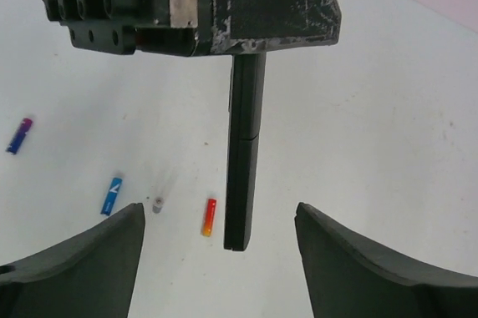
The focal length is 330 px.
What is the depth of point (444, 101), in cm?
53.4
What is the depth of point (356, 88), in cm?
50.0
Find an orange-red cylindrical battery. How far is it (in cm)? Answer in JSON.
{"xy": [211, 204], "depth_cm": 38.0}
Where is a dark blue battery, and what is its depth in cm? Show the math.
Location: (116, 181)
Edge pixels: (105, 214), (118, 178)
Span in pixels = √((118 − 105)² + (214 − 178)²) = 38 px
Actual span ≈ 4.3 cm
Depth = focal length × actual span / span in pixels = 330 × 4.3 / 38 = 37.3 cm
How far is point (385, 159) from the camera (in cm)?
46.9
